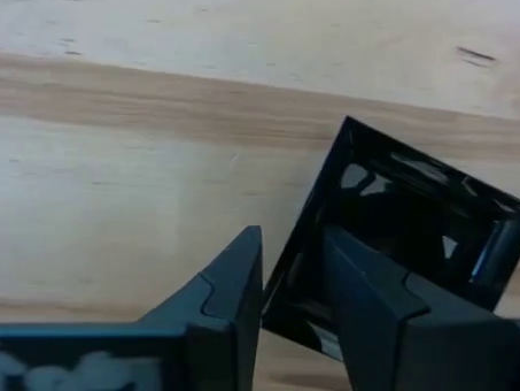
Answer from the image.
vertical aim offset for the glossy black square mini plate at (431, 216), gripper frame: 1.0 centimetres up
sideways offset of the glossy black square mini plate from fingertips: 3.5 centimetres to the right
